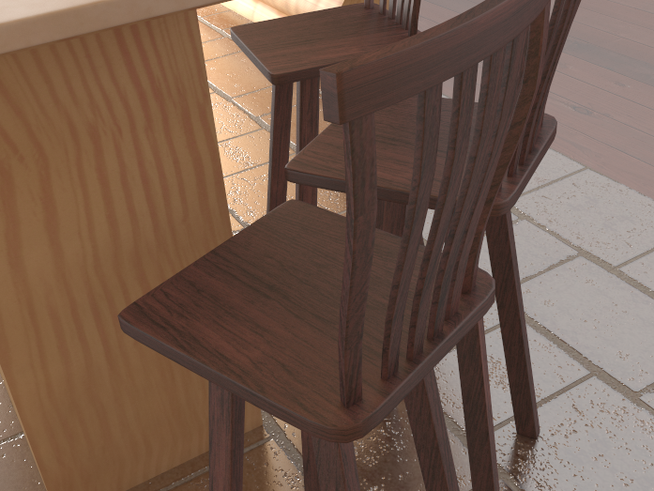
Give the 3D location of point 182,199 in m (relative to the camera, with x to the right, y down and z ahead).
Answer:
(-0.30, -0.10, 1.75)

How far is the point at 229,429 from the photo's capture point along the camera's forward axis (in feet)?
4.30

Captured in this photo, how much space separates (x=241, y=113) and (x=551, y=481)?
2.38 metres

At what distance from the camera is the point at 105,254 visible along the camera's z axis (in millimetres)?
1712

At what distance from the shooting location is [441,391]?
7.32 feet

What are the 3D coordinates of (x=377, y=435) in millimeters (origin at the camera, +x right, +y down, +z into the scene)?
(128, 479, 2121)

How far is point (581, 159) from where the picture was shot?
10.6 ft

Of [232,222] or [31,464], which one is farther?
[232,222]

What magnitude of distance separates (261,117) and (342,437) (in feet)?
9.49

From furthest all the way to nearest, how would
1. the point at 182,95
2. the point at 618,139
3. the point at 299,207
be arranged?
the point at 618,139 > the point at 182,95 > the point at 299,207

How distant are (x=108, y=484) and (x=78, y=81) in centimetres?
99

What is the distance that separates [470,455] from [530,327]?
0.74 meters

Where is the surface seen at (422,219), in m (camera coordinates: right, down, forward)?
(0.10, -0.03, 0.89)

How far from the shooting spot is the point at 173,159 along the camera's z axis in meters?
1.69

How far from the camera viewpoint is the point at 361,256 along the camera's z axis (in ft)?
2.73

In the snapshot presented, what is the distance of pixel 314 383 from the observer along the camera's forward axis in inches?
41.6

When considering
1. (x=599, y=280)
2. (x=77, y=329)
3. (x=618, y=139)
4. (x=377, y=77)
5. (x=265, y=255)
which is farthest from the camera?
(x=618, y=139)

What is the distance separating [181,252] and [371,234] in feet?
3.45

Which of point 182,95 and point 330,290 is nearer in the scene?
point 330,290

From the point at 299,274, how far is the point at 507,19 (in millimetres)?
551

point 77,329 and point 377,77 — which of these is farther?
point 77,329

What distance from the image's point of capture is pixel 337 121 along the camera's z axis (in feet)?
2.35

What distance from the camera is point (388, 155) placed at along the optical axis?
155 centimetres
